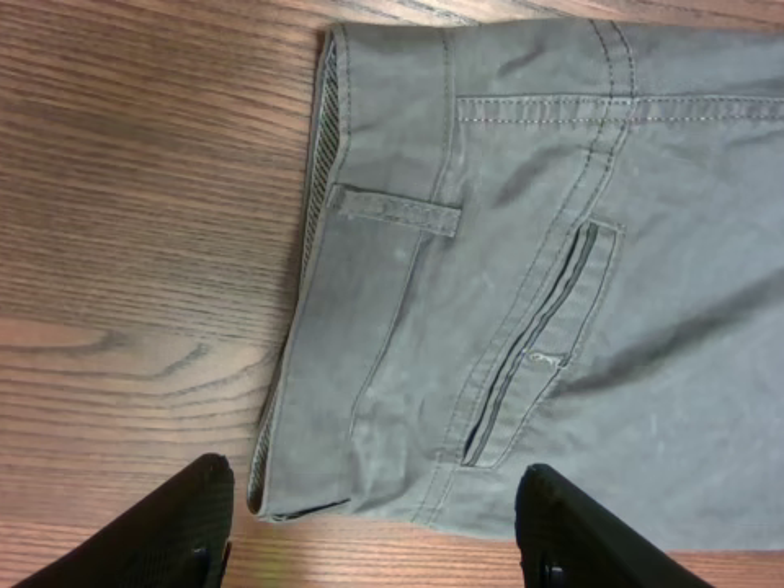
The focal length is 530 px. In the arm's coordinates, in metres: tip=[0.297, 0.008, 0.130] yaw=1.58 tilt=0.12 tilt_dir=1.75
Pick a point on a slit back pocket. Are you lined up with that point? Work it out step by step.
Slit back pocket: pixel (541, 353)
Where the gripper would land: (338, 236)
Gap right in the picture ≈ 0.097 m
Gap up in the picture ≈ -0.064 m
Picture right, in the arm's axes = (cos(yaw), sin(yaw)) = (cos(1.58), sin(1.58)) = (-0.009, 1.000)
Picture up, in the arm's axes = (-sin(yaw), cos(yaw)) = (-1.000, -0.009)
Move = gap right × picture right + gap up × picture up = 0.097 × (-0.009, 1.000) + (-0.064) × (-1.000, -0.009) = (0.063, 0.098) m
Target = tip + move = (0.297, 0.008) + (0.063, 0.098) = (0.360, 0.106) m
Distance to move = √(0.063² + 0.098²) = 0.117 m
Lined up (within 0.02 m)? 0.117 ≥ 0.02, so no
